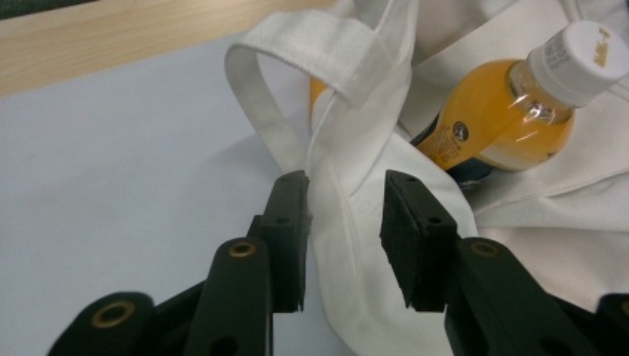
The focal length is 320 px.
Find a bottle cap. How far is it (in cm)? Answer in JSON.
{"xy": [579, 63], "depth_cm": 12.3}
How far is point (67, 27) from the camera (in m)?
0.291
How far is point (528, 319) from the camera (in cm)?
5.2
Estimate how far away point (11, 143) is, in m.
0.231
